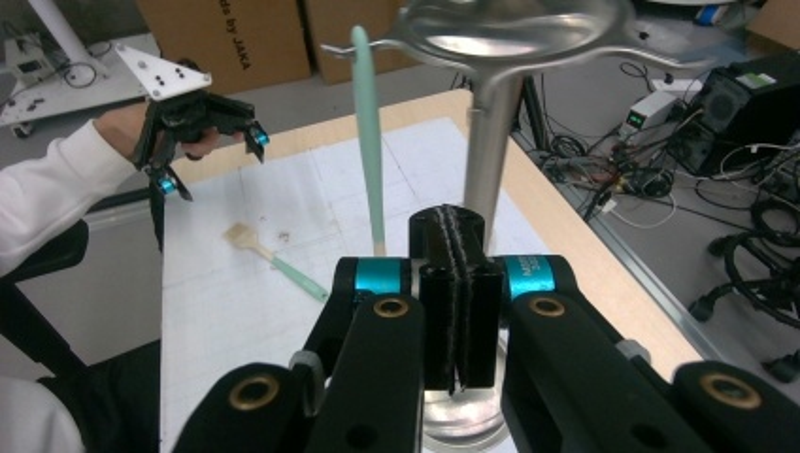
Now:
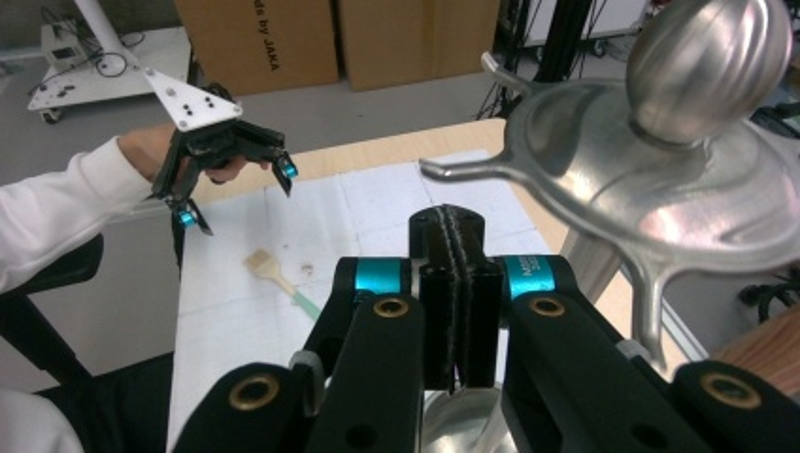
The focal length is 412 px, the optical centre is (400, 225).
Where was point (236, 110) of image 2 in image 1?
[206, 79]
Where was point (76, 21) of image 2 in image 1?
[40, 34]
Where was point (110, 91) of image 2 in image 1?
[81, 101]
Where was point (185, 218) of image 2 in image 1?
[165, 184]
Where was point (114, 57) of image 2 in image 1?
[82, 67]
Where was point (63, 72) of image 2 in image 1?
[31, 86]
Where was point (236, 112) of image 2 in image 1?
[206, 81]
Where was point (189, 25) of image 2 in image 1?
[156, 29]
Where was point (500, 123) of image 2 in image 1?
[465, 94]
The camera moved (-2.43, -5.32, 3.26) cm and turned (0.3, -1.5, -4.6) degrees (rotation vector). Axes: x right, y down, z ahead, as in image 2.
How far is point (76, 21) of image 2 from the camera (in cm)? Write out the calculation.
Match in image 1: (40, 34)
Lens distortion: small
With the camera's turn undone = (40, 34) rotated by (-0.3, 1.5, 4.6) degrees = (75, 14)
Shift in y = 14 - 21 = -7 px, too small to triangulate
Depth by eye ≈ 202.7 cm
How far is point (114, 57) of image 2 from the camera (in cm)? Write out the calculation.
Match in image 1: (82, 67)
Lens distortion: small
With the camera's turn undone = (82, 67) rotated by (-0.3, 1.5, 4.6) degrees = (113, 48)
Shift in y = 48 - 57 = -9 px, too small to triangulate
Depth by eye ≈ 197.7 cm
